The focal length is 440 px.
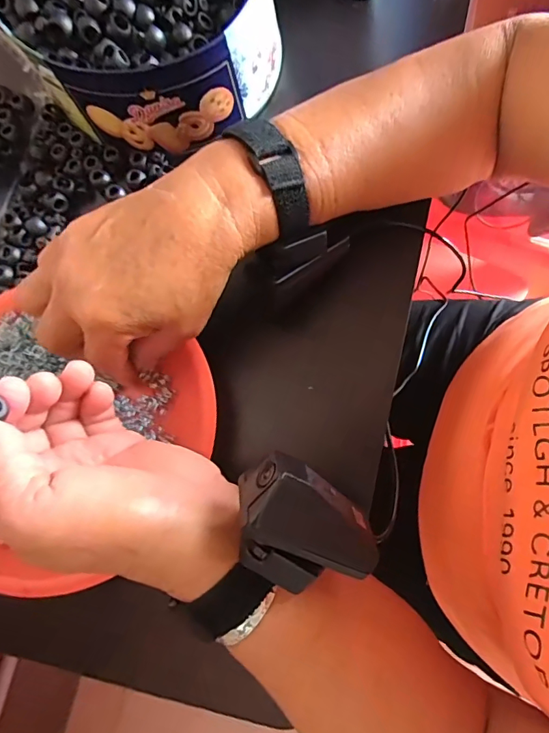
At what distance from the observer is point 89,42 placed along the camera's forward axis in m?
0.313

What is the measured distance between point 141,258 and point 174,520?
0.425ft

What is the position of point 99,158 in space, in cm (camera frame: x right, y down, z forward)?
(-12.8, -15.7, 36.7)

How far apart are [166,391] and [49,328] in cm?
7.7

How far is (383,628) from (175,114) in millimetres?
354

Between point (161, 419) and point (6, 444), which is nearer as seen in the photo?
point (6, 444)

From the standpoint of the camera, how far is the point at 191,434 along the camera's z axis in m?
0.298

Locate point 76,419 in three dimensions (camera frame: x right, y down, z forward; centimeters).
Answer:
(-10.4, 3.0, 25.8)

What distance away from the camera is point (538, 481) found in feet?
0.694

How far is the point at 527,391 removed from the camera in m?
0.228

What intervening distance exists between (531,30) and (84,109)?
0.294m

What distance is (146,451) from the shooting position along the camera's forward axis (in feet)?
0.787

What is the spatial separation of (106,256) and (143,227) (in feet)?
0.079

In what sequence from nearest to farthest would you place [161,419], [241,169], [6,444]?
[6,444] < [241,169] < [161,419]

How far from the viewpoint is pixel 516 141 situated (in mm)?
261

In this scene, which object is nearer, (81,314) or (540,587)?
(540,587)

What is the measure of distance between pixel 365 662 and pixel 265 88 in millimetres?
396

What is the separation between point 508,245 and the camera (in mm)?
611

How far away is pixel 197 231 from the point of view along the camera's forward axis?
0.237 m

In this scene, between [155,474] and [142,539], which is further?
[155,474]

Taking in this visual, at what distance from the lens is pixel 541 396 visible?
0.218 meters

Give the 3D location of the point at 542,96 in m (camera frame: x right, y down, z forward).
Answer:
(0.152, -0.150, 0.232)

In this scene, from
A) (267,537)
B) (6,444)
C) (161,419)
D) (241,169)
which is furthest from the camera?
(161,419)
